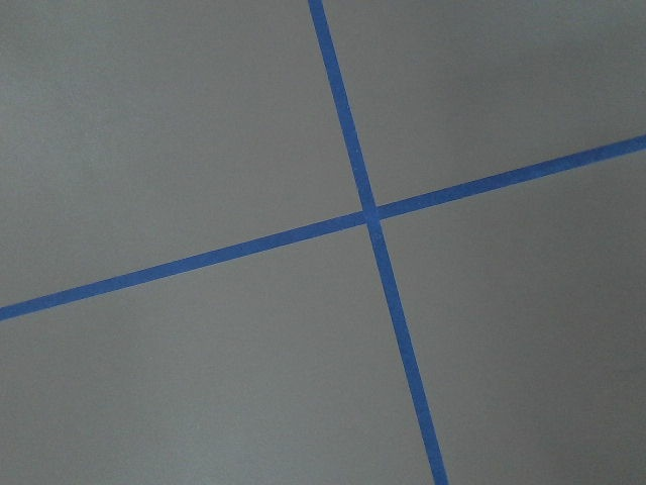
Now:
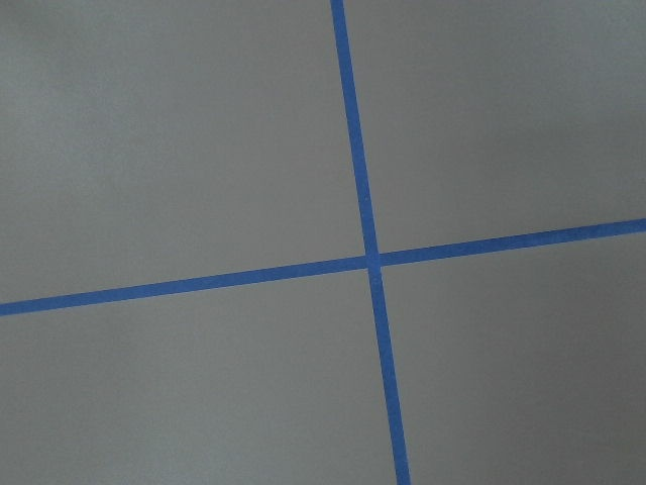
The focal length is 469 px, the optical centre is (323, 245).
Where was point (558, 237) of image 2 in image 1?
[561, 166]
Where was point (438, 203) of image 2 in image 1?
[432, 146]
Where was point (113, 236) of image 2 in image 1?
[99, 225]
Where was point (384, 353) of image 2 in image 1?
[393, 308]
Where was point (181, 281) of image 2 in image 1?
[175, 262]
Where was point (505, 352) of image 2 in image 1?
[517, 291]
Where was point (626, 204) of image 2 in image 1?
[628, 122]
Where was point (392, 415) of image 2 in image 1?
[409, 370]
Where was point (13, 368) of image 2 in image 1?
[18, 372]
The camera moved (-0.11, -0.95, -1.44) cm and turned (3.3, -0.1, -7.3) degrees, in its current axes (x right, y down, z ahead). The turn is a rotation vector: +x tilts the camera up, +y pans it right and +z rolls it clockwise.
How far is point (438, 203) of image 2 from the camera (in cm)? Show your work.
In image 1: (432, 146)
Lens distortion: small
Corrected for the turn = (432, 146) rotated by (-3.3, 0.1, 7.3) degrees = (442, 188)
Shift in y = 188 - 203 = -15 px
Pixels from centre = 188 - 245 = -57 px
Depth = (focal length × move down - pixels from centre × move ahead) / shift = (469 × (-0.95) - (-57) × (-1.44)) / (-15) = (-445.55 - 82.08) / (-15) = -527.63 / (-15) = 35.2 cm
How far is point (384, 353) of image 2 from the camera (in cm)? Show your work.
In image 1: (393, 308)
Lens distortion: small
Corrected for the turn = (393, 308) rotated by (-3.3, 0.1, 7.3) degrees = (384, 344)
Shift in y = 344 - 353 = -9 px, too small to triangulate
Depth by eye ≈ 35.4 cm
